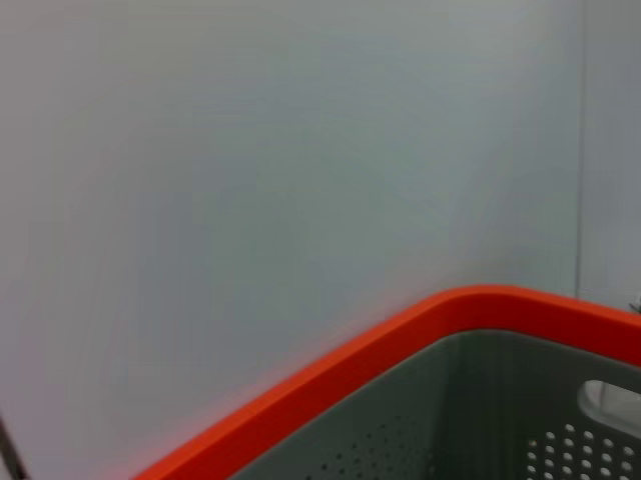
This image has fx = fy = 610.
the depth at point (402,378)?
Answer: Depth: 0.325 metres.
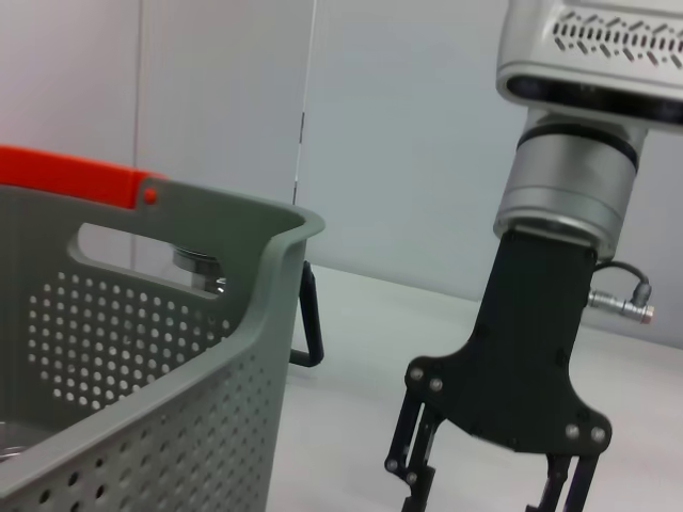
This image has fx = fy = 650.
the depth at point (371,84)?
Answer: Depth: 0.862 metres.
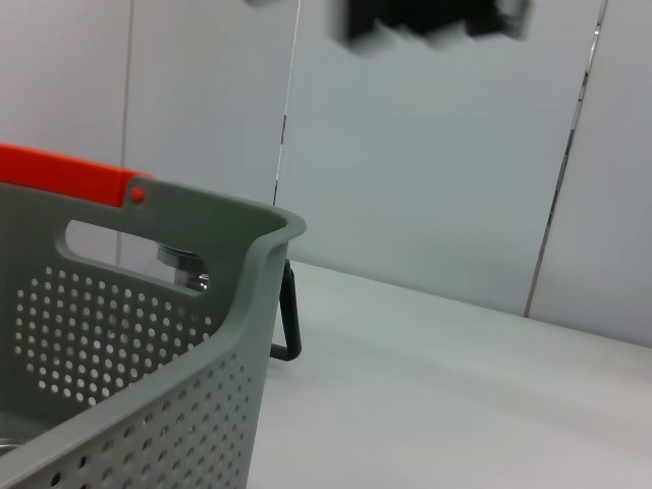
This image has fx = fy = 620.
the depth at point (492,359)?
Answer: Depth: 0.671 metres.
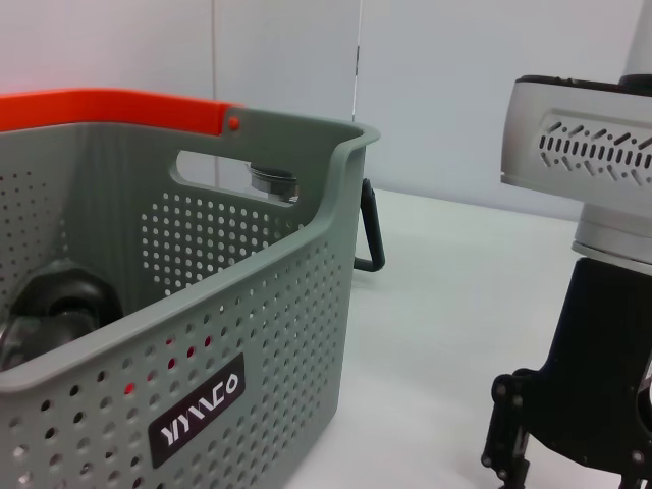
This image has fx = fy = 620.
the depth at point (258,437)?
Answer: Depth: 0.304 metres.
